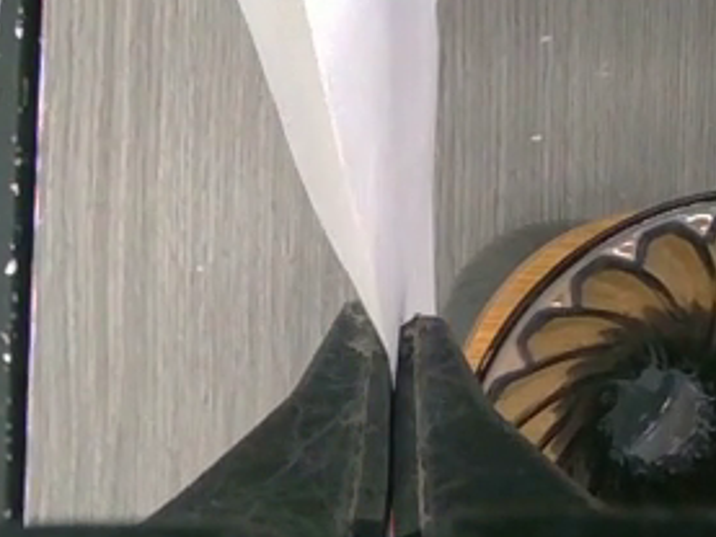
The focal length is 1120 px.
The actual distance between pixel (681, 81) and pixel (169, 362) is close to 20.4 cm.
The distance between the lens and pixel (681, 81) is 38.3 cm.
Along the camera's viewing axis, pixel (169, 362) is 39.6 cm out.
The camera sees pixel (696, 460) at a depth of 26.2 cm.
